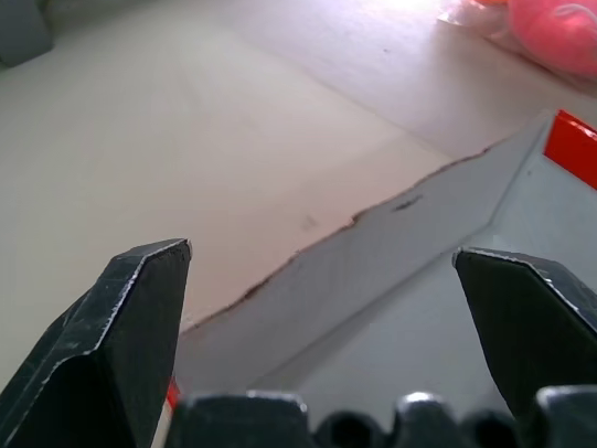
Q1. Need to know if the point at (569, 125) is further from the camera than the point at (307, 199).
[a] Yes [b] No
A1. [b]

Q2. What depth does the camera see the point at (498, 0) at?
[a] 15.2 cm [b] 32.3 cm [c] 68.4 cm [d] 145.1 cm
A2. [b]

Q3. Work out how far the point at (590, 231) is from the camera's viewpoint.
[a] 7.9 cm [b] 18.7 cm [c] 12.1 cm [d] 5.1 cm
A3. [b]

Q4. What distance separates the point at (547, 64) from the camera?
[a] 66.3 cm [b] 31.4 cm [c] 14.9 cm
A4. [b]

